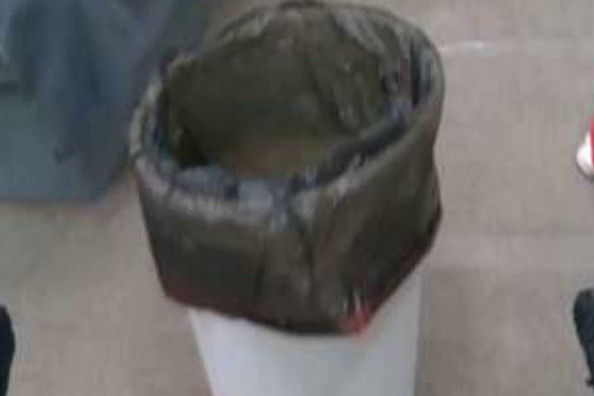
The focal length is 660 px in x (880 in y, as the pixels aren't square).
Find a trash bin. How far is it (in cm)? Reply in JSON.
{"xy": [284, 141], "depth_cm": 65.0}
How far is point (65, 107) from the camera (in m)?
0.874
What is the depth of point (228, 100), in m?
0.636
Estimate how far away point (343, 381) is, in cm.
53.2
